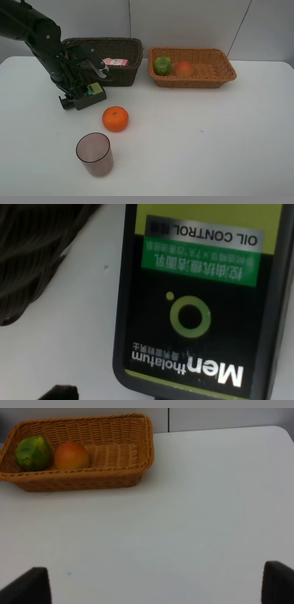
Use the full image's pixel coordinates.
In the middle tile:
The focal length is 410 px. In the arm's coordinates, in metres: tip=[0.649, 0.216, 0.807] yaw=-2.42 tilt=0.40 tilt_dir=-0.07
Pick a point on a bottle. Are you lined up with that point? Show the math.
Bottle: pixel (211, 268)
Where the gripper would land: (224, 371)
Gap right in the picture: about -0.004 m
Gap up in the picture: about 0.037 m
Picture right, in the arm's axes = (cos(yaw), sin(yaw)) = (cos(-2.42), sin(-2.42)) = (-0.751, -0.661)
Picture up, in the arm's axes = (-sin(yaw), cos(yaw)) = (0.661, -0.751)
Move = gap right * picture right + gap up * picture up = -0.004 * (-0.751, -0.661) + 0.037 * (0.661, -0.751) = (0.027, -0.025) m
Target = tip + move = (0.649, 0.216) + (0.027, -0.025) = (0.676, 0.191) m
Length of the move = sqrt(0.027^2 + (-0.025)^2) = 0.037 m
Lined up (within 0.02 m)? 0.037 >= 0.02, so no
